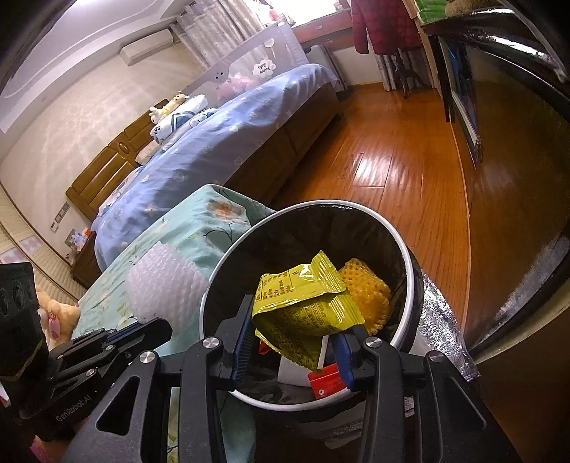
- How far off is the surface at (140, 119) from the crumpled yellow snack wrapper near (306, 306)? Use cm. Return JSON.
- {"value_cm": 296.4}
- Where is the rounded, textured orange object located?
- In the round, dark container
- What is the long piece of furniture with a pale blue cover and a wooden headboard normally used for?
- It is normally used for sleeping or resting.
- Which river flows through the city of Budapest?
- The Danube
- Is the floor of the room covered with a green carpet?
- No, it is not.
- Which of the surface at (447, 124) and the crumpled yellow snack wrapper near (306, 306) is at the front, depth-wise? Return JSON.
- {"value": "crumpled yellow snack wrapper near (306, 306)"}
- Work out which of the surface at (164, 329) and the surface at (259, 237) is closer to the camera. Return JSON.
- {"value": "surface at (164, 329)"}
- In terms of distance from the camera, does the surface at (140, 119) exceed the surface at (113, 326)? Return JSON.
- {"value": true}
